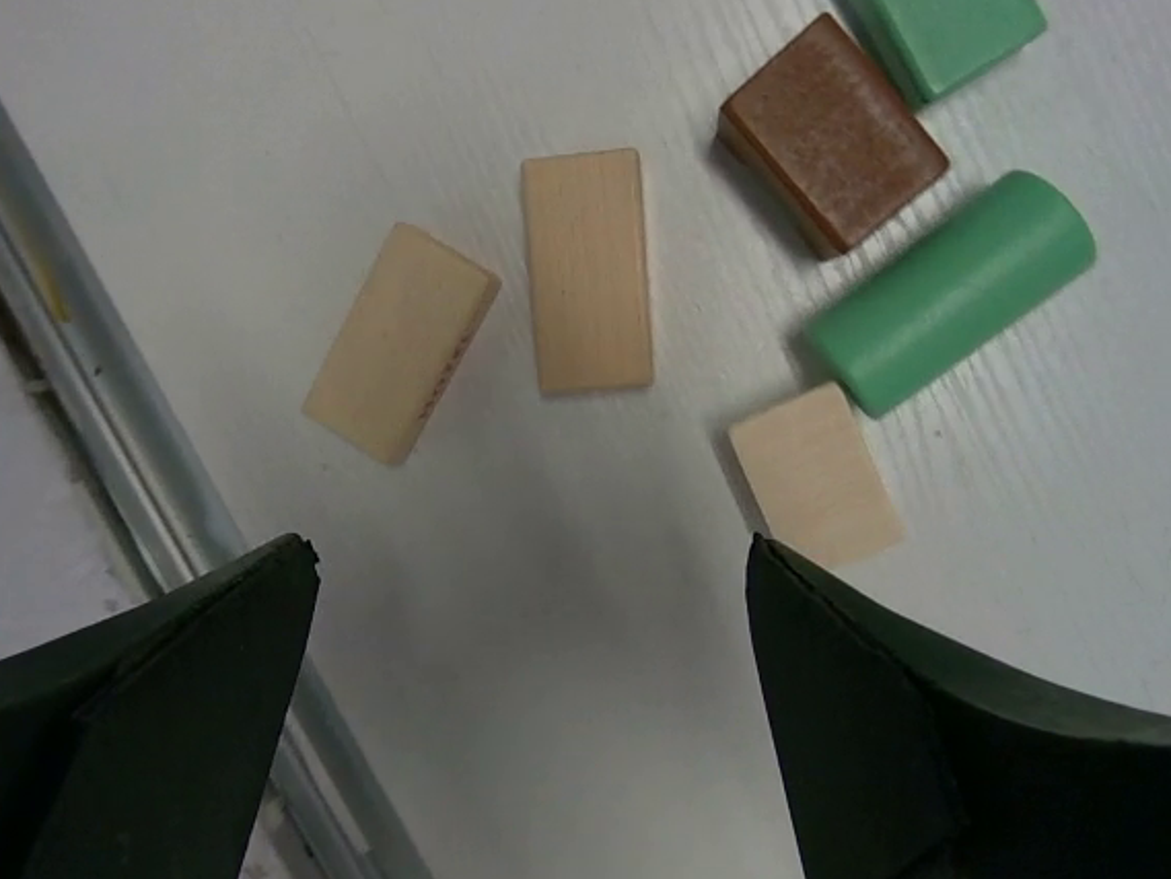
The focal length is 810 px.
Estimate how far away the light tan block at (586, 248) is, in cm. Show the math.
Real size ~ 5.8 cm
Endpoints: (580, 155), (597, 387)
Size in pixels = sqrt((597 - 580)**2 + (387 - 155)**2) = 233 px
Distance = focal length * real size / size in pixels = 810 * 5.8 / 233 = 20.2 cm
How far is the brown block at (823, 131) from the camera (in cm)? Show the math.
Real size ~ 4.3 cm
Endpoints: (766, 64), (893, 213)
Size in pixels = sqrt((893 - 766)**2 + (213 - 64)**2) = 196 px
Distance = focal length * real size / size in pixels = 810 * 4.3 / 196 = 17.8 cm
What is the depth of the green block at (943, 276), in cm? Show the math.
Real size ~ 2.8 cm
Endpoints: (918, 243), (990, 338)
Size in pixels = sqrt((990 - 918)**2 + (338 - 243)**2) = 119 px
Distance = focal length * real size / size in pixels = 810 * 2.8 / 119 = 19.1 cm
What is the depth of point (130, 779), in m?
0.087
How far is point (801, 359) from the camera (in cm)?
21.4
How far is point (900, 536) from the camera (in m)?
0.199
